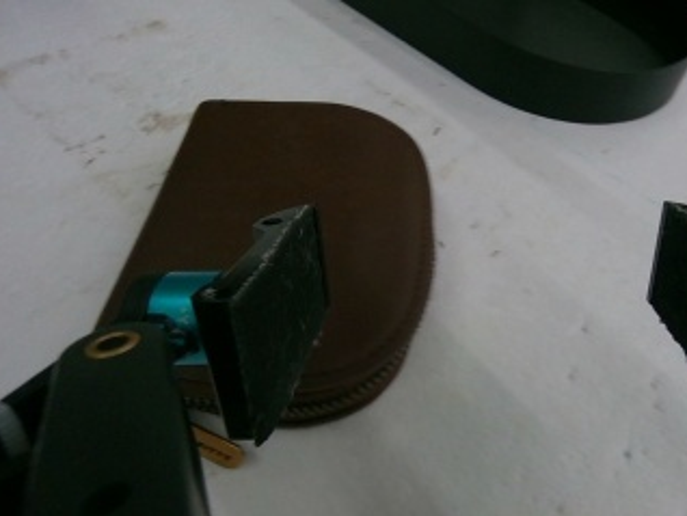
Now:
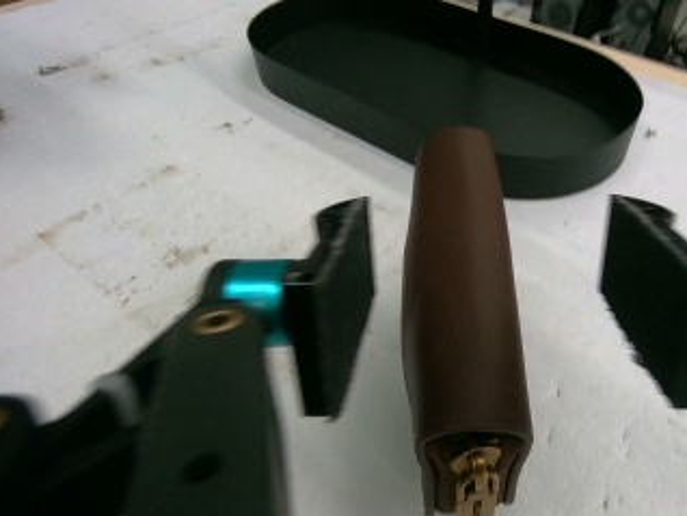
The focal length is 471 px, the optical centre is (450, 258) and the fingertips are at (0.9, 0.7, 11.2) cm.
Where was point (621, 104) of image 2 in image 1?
[676, 35]
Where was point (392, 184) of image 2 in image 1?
[414, 81]
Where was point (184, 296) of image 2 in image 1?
[161, 167]
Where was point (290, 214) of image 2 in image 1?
[295, 94]
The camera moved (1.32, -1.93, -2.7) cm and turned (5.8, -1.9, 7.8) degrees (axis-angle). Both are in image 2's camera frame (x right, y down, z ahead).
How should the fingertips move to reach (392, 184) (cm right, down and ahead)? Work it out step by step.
Match in image 1: (414, 81)
Lens distortion: small
Without the rotation = (414, 81) rotated by (-5.8, 1.9, -7.8) degrees = (411, 139)
Shift in y = 139 - 184 = -45 px
Pixels from centre = 139 - 258 = -119 px
Depth = (focal length * move down - pixels from centre * move ahead) / shift = (471 * (-1.93) - (-119) * (-2.7)) / (-45) = (-909.03 - 321.3) / (-45) = -1230.33 / (-45) = 27.3 cm
Right of the camera = (x - centre x) * depth / focal length = (392 - 450) * 27.3 / 471 = -3.4 cm
Down from the camera = (y - centre y) * depth / focal length = (184 - 258) * 27.3 / 471 = -4.3 cm
From the fingertips = (right, down, depth) - fingertips = (-3.4, -4.3, 27.3) - (0.9, 0.7, 11.2) = (-4.3, -5.0, 16.1) cm
Between the fingers? no
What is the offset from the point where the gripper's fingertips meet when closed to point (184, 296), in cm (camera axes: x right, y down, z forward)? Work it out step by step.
Match in image 1: (161, 167)
Lens distortion: small
Without the rotation = (161, 167) rotated by (-5.8, 1.9, -7.8) degrees = (179, 254)
Shift in y = 254 - 296 = -42 px
Pixels from centre = 254 - 258 = -4 px
Depth = (focal length * move down - pixels from centre * move ahead) / shift = (471 * (-1.93) - (-4) * (-2.7)) / (-42) = (-909.03 - 10.8) / (-42) = -919.83 / (-42) = 21.9 cm
Right of the camera = (x - centre x) * depth / focal length = (184 - 450) * 21.9 / 471 = -12.4 cm
Down from the camera = (y - centre y) * depth / focal length = (296 - 258) * 21.9 / 471 = 1.8 cm
From the fingertips = (right, down, depth) - fingertips = (-12.4, 1.8, 21.9) - (0.9, 0.7, 11.2) = (-13.3, 1.1, 10.7) cm
Between the fingers? no
